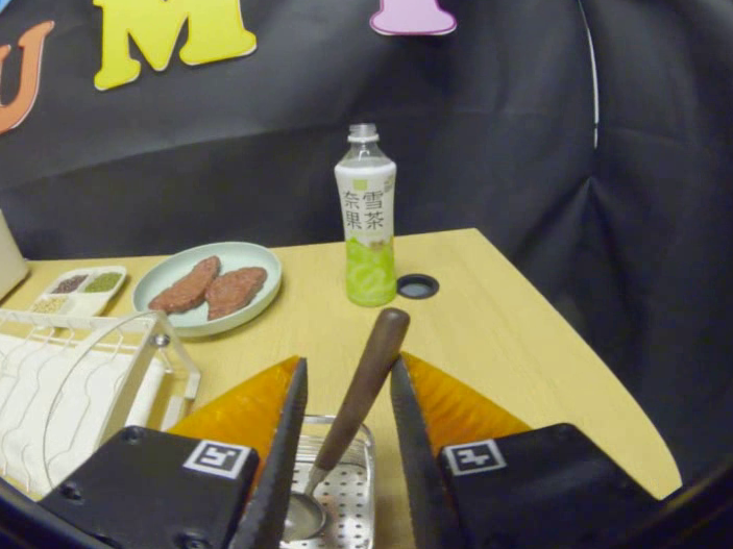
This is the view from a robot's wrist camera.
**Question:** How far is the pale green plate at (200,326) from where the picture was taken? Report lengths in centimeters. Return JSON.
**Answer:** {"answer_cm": 30.4}

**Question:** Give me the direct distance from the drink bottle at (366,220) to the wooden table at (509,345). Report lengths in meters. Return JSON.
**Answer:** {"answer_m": 0.200}

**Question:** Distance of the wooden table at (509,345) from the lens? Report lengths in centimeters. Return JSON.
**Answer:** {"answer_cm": 28.1}

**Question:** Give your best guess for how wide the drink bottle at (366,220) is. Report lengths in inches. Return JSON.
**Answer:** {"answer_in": 2.0}

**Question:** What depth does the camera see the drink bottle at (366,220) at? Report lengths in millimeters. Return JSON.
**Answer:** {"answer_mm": 322}

